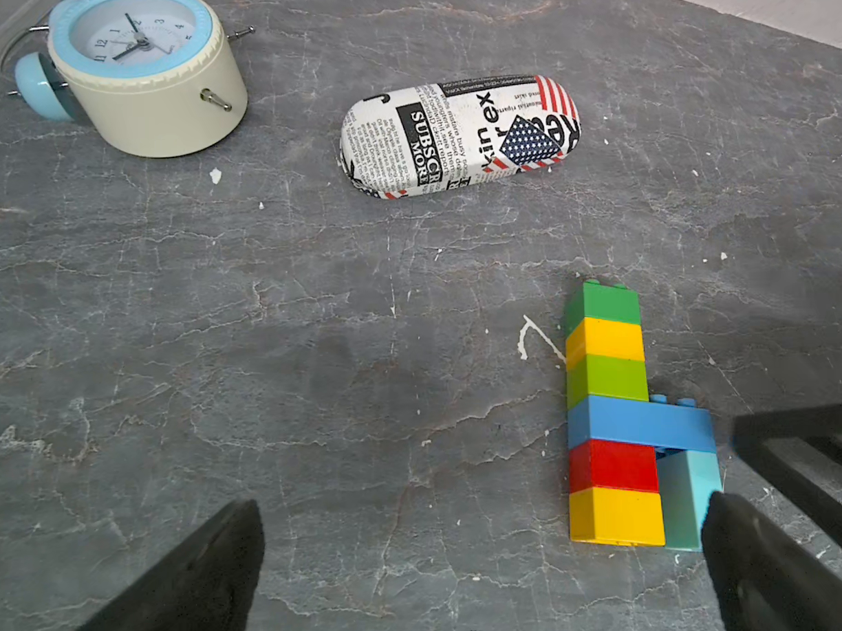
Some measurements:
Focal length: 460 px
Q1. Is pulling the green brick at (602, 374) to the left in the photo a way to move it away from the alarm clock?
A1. no

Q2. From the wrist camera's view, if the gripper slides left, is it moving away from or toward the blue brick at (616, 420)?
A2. away from

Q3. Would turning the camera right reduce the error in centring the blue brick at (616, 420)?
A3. yes

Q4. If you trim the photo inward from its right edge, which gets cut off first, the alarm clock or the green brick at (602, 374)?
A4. the green brick

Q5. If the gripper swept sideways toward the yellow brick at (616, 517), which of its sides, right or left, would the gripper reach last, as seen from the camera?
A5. right

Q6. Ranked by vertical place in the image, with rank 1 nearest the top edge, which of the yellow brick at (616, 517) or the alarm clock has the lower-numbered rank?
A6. the alarm clock

